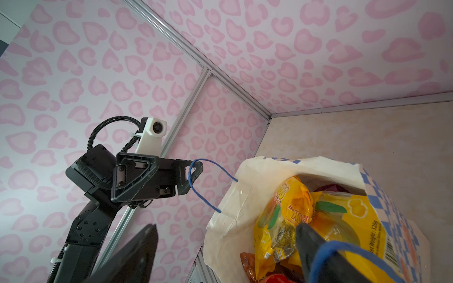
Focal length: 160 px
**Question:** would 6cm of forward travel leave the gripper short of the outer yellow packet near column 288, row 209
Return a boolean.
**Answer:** True

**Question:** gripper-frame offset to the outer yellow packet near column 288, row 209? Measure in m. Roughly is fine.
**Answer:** Right 0.11m, then down 0.14m, then forward 0.14m

